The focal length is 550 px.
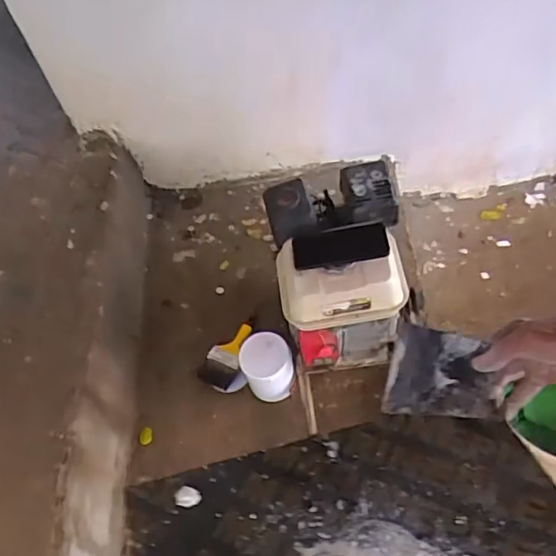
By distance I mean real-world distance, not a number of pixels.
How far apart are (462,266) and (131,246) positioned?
98.4 centimetres

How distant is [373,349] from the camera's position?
1.27 m

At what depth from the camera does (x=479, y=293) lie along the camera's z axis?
1697mm

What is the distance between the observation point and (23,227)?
1.45 m

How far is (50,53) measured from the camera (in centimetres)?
136.2

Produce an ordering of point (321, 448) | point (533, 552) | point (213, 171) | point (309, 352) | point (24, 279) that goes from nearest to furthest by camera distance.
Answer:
point (533, 552)
point (321, 448)
point (309, 352)
point (24, 279)
point (213, 171)

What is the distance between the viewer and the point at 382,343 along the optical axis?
1261mm

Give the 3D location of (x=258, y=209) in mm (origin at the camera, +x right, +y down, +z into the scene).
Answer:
(-66, -205, 1762)

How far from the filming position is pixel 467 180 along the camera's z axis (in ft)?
6.32

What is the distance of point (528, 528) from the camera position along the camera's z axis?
475 millimetres

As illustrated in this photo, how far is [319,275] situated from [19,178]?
105.1 centimetres

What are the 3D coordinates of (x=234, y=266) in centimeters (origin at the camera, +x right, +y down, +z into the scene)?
(-12.9, -2.6, 160.6)

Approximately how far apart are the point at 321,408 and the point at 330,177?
714mm

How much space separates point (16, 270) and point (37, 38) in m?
0.55

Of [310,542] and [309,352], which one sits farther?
[309,352]

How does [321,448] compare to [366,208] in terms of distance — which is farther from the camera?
[366,208]

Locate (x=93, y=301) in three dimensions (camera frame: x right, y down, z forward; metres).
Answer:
(-0.447, 0.059, 1.290)

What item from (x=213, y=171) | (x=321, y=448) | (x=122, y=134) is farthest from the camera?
(x=213, y=171)

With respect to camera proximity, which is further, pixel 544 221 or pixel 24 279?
pixel 544 221

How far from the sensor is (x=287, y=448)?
0.56 meters

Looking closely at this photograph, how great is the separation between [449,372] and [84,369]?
89.6cm

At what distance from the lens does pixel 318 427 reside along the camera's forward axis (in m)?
1.27

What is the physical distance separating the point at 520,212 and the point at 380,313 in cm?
97.9
